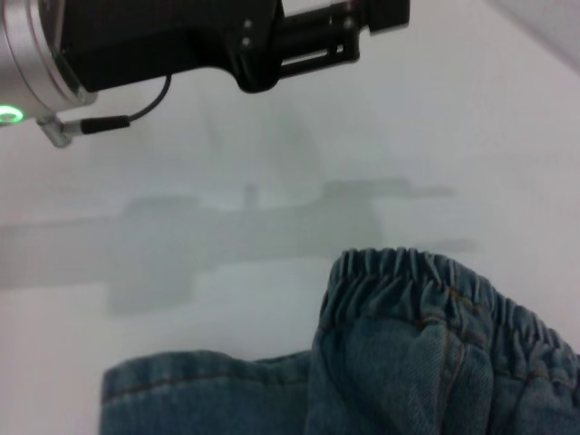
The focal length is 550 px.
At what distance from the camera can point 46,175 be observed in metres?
0.392

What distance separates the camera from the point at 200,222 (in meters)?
0.358

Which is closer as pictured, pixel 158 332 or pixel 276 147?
pixel 158 332

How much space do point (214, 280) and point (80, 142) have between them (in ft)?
0.588

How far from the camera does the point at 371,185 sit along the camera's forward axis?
0.388 meters

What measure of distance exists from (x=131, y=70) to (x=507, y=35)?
0.429m

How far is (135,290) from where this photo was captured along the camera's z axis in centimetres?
31.7

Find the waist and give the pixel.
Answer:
(408, 273)

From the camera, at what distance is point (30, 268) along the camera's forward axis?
1.077 feet

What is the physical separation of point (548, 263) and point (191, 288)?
215mm

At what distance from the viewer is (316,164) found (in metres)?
0.403

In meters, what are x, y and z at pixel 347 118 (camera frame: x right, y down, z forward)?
(0.042, -0.082, 0.447)

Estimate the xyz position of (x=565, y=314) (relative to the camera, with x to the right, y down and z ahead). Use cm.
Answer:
(15.1, 5.3, 30.9)

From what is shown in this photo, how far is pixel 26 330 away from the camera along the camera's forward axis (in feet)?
0.973

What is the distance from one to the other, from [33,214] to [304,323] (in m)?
0.196

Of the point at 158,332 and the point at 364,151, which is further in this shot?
the point at 364,151

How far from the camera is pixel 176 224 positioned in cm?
35.6
